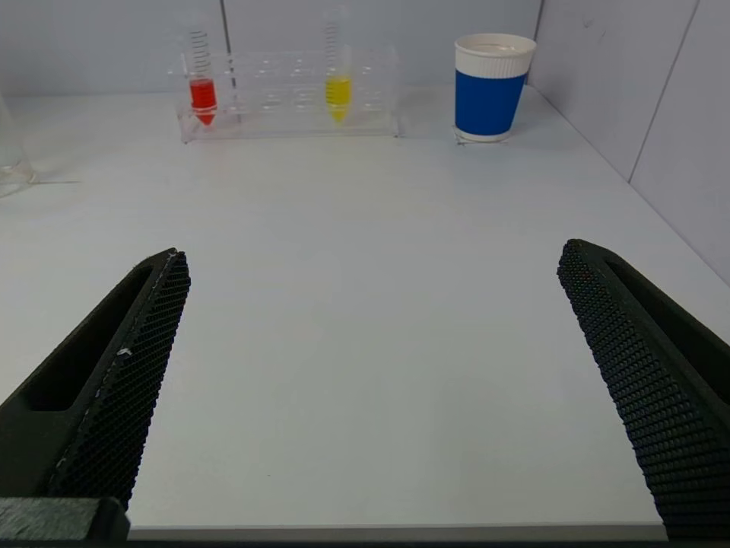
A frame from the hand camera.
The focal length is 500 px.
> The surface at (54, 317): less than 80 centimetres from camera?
yes
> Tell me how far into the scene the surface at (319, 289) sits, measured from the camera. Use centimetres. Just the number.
33.9
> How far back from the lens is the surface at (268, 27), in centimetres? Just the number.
63.0
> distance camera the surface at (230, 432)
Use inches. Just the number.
9.8
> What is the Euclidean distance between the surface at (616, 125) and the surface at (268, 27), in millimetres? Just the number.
428
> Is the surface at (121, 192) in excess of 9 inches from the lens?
yes
